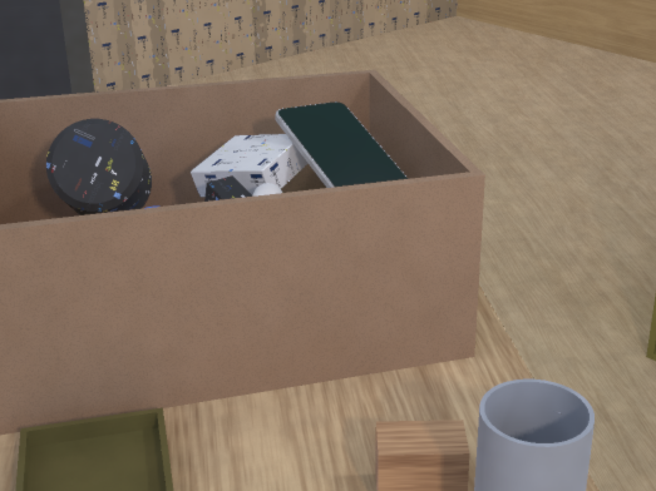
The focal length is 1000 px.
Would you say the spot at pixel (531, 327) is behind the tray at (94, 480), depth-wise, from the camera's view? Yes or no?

yes

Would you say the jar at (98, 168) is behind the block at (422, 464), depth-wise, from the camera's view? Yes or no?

yes

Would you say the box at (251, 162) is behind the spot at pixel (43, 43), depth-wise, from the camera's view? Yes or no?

no

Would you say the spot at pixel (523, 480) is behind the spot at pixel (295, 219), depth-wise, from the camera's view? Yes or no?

no

